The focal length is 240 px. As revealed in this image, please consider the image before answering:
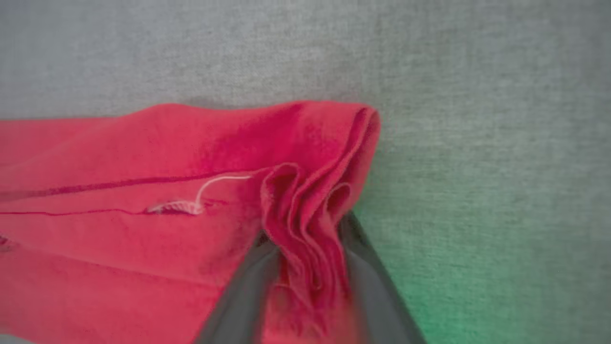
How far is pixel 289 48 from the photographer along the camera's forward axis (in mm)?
100

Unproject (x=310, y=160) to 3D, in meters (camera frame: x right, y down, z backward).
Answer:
(0.002, -0.003, -0.083)

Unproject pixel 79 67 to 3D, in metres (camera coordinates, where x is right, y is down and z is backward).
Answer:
(-0.138, -0.063, -0.137)

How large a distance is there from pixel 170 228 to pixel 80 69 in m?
0.123

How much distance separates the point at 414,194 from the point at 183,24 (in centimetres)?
13.4

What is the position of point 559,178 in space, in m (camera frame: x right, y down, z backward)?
(0.086, 0.003, -0.075)

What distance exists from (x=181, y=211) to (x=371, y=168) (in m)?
0.081

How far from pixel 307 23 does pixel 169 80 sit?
0.074 meters

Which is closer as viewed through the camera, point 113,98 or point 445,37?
point 445,37

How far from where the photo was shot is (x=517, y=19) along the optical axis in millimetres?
79

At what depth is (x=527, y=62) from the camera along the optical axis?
0.078 m

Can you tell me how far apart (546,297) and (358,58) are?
10.9 cm

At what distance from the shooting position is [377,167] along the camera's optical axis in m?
0.091

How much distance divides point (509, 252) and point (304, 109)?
0.087m

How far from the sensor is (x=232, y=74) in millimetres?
107

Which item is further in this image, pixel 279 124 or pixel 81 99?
pixel 81 99

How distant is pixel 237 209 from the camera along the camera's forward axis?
0.091 metres

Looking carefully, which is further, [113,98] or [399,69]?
[113,98]

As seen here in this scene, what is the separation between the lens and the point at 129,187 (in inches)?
4.15

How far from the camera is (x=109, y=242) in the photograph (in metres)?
0.108

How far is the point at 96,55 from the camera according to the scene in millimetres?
133
